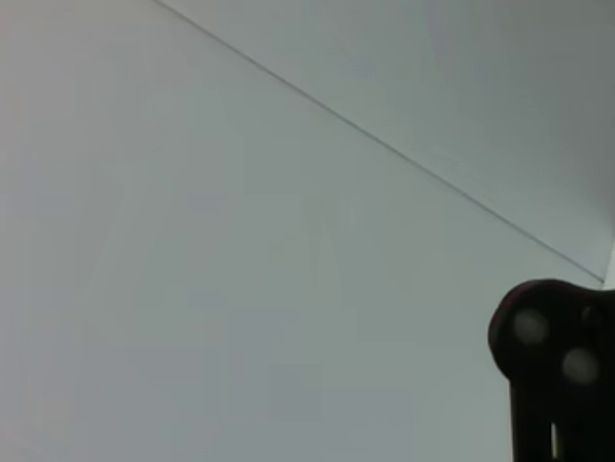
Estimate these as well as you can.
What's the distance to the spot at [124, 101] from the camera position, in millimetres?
approx. 622 mm
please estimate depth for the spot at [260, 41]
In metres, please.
approx. 0.690 m
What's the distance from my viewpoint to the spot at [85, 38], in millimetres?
approx. 640 mm
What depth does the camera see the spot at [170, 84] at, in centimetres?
approx. 64.3 cm
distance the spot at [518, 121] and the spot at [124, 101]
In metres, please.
approx. 0.267 m
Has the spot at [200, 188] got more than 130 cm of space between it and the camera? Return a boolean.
false
